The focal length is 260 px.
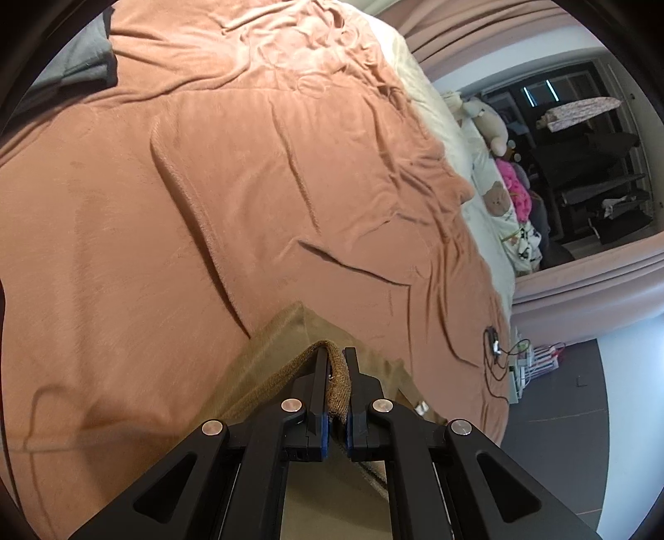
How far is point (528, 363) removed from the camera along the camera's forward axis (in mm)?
1228

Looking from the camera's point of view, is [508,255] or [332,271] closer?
[332,271]

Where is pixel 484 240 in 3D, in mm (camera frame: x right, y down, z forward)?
(619, -193, 905)

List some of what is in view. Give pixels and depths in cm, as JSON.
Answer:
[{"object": "small olive-tan garment", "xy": [286, 344], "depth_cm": 19.4}]

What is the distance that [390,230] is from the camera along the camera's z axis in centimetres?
38.3

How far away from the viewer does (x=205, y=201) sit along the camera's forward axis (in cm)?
18.5

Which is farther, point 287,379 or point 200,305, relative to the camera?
point 200,305

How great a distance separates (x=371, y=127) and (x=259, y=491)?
1.720 feet

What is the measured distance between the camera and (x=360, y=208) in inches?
13.57

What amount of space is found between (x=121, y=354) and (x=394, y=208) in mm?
415

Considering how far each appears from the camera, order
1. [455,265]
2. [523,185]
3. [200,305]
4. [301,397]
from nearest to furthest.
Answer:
[301,397] → [200,305] → [455,265] → [523,185]

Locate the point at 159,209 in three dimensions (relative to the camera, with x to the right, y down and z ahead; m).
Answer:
(-0.132, -0.059, 0.155)

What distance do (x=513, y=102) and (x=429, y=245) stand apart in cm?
192.7

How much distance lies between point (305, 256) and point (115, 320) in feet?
0.599

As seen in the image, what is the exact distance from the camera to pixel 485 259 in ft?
2.741

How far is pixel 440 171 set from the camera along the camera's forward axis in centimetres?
61.1

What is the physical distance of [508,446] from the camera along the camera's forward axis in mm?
1106

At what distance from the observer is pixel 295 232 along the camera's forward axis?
25.2cm
